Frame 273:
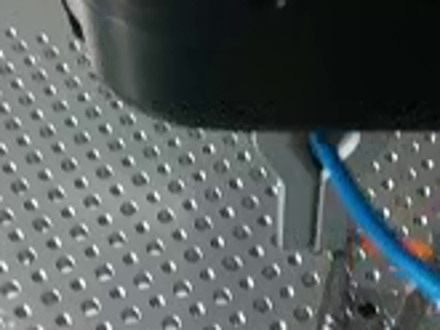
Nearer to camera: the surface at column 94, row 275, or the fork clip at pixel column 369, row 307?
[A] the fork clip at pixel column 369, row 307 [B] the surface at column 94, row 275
[A]
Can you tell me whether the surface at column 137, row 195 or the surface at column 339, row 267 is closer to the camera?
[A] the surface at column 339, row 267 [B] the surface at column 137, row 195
[A]
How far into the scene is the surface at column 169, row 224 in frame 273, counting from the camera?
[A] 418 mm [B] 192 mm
[A]
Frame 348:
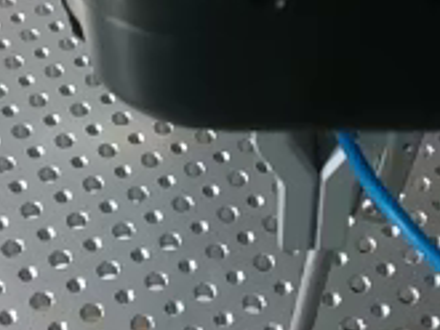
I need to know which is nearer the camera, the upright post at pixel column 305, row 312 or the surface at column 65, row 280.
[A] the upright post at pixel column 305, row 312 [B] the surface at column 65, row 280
[A]
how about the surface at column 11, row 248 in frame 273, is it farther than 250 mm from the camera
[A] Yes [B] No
[A]
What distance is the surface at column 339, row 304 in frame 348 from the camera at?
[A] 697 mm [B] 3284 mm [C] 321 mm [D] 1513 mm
[C]
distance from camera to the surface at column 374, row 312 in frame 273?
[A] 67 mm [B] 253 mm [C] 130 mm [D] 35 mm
[B]
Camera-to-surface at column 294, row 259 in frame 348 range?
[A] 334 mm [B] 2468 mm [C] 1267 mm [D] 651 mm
[A]
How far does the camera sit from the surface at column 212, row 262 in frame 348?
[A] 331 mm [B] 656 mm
[A]
